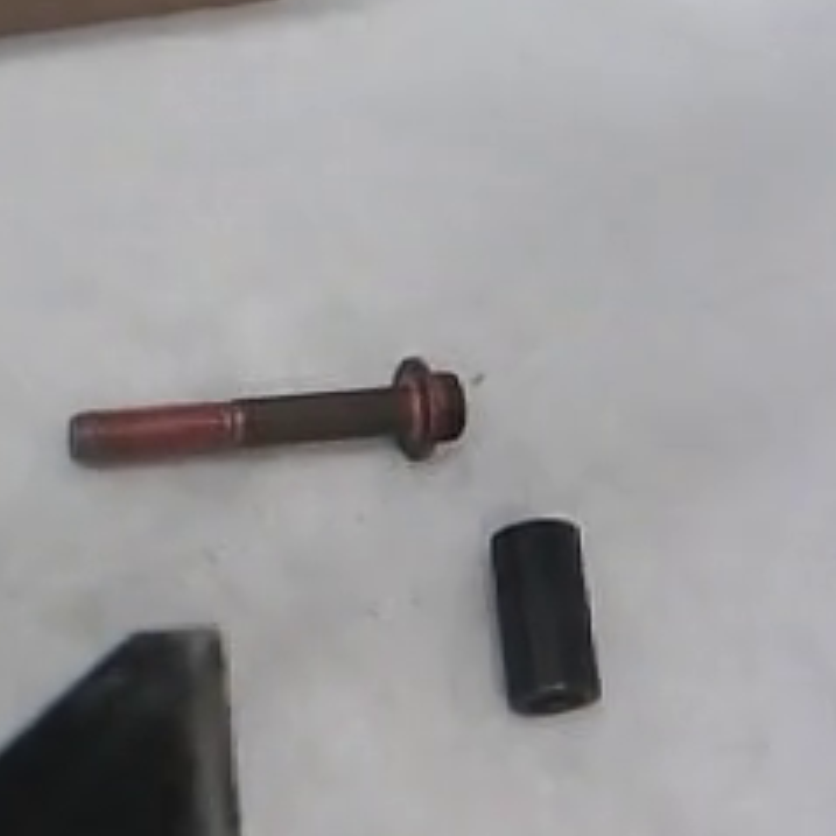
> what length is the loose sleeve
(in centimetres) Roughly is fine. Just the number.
4
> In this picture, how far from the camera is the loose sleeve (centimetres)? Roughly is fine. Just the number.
32
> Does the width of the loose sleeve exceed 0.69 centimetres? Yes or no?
Yes.
